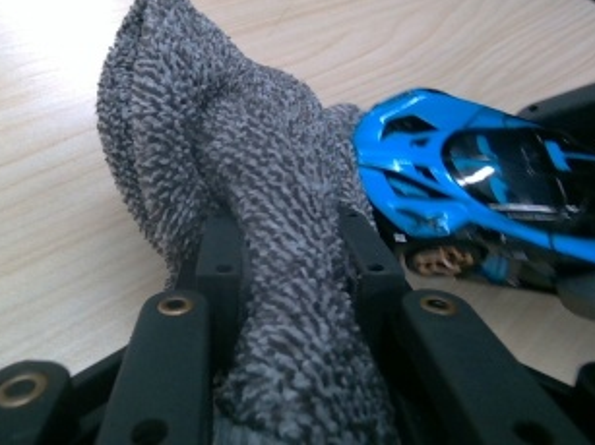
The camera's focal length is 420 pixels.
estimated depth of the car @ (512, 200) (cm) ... 13.1
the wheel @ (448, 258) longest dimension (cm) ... 2.1
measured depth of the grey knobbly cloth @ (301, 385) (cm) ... 6.5
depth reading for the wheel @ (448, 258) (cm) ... 13.0
